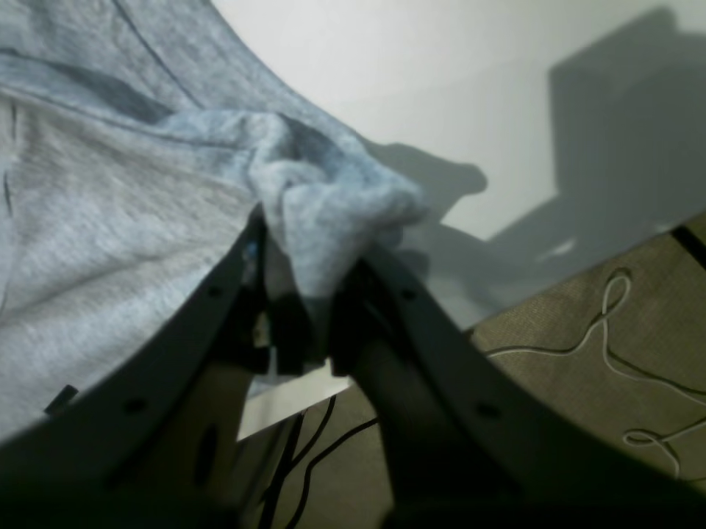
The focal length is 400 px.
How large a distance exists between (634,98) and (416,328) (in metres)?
0.08

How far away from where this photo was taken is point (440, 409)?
6.0 cm

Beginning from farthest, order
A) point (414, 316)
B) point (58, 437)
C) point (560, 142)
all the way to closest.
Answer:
point (560, 142) > point (414, 316) > point (58, 437)

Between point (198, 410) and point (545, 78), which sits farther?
point (545, 78)

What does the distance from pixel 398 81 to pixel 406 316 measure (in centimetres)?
6.5

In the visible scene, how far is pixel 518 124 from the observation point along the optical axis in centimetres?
10.6

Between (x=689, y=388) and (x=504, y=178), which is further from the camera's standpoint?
(x=689, y=388)

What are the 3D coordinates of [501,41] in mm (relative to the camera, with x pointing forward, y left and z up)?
(99, -34, 52)

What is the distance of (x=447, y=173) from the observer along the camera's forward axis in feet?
0.38

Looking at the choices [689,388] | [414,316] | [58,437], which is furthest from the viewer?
[689,388]

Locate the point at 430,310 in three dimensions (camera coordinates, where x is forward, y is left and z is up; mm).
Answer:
(80, -15, -9)

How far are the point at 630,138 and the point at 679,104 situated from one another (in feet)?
0.04

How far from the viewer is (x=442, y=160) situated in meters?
0.11

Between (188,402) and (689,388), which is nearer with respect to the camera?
(188,402)

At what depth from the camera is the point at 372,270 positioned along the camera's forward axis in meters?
0.09

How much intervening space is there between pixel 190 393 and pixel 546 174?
0.10 m

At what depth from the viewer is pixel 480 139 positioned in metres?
0.11

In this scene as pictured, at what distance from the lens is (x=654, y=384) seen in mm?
923

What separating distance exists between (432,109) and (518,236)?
0.04 metres

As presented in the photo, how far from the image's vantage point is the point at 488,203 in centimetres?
11.6

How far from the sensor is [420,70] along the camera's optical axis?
0.344 ft

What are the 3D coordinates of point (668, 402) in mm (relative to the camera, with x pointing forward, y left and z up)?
(935, -673, -296)

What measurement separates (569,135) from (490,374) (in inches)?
2.75
